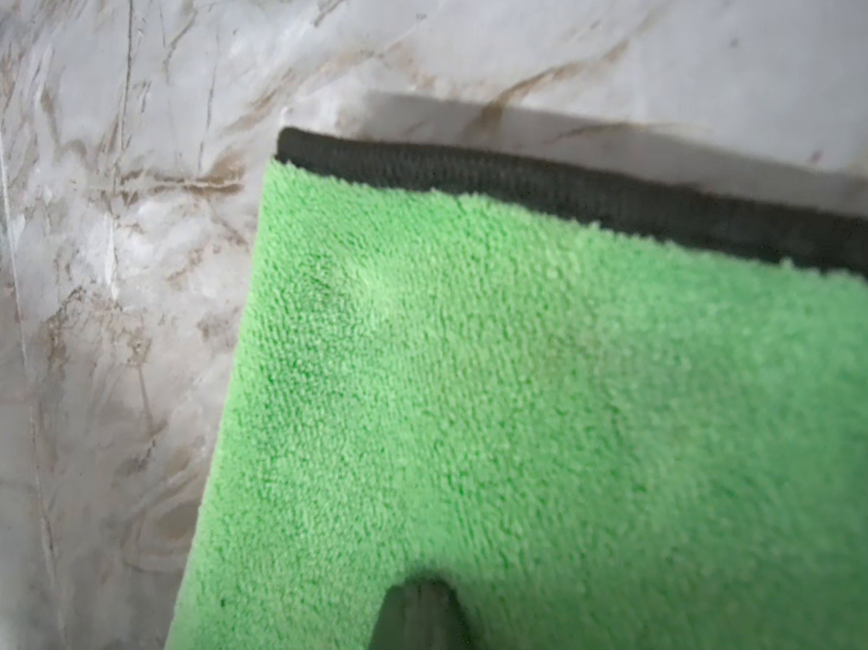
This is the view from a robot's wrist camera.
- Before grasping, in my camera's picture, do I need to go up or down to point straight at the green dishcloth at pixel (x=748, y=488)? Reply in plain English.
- In the wrist camera image, pointing straight at the green dishcloth at pixel (x=748, y=488) requires the gripper to move up.
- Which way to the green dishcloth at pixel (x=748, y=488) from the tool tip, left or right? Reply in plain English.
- Relative to the end effector, the green dishcloth at pixel (x=748, y=488) falls on the right.
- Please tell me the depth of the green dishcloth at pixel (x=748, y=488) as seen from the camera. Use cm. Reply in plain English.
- From the viewpoint of this photo, the green dishcloth at pixel (x=748, y=488) is 6.9 cm away.
